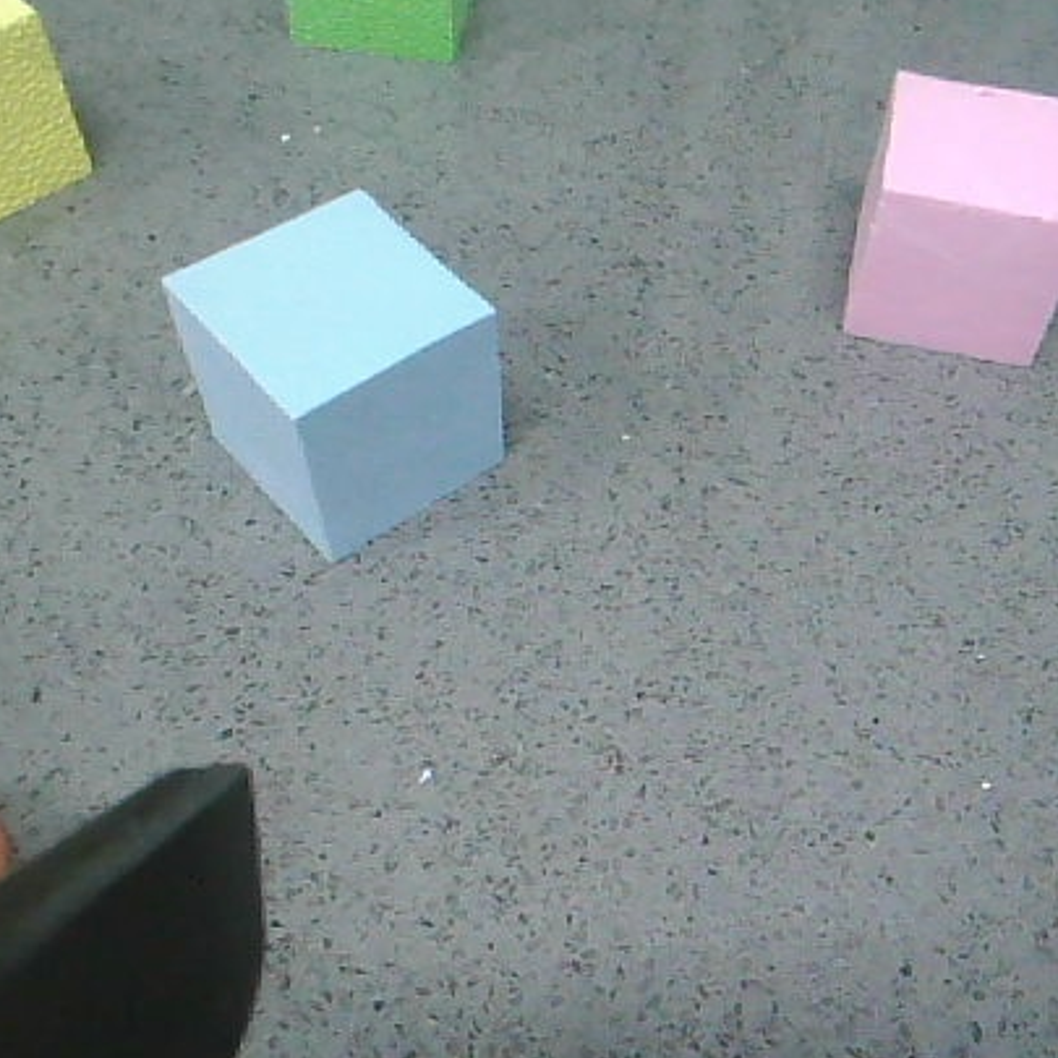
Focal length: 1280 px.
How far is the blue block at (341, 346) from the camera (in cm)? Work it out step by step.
Real span ≈ 8.4 cm
Endpoints: (286, 223), (417, 513)
Span in pixels = sqrt((417 - 286)^2 + (513 - 223)^2) = 318 px
Depth = focal length * real span / span in pixels = 1280 * 8.4 / 318 = 33.8 cm
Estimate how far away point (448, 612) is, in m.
0.345
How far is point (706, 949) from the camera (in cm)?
29.8
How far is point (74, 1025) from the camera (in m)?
0.075
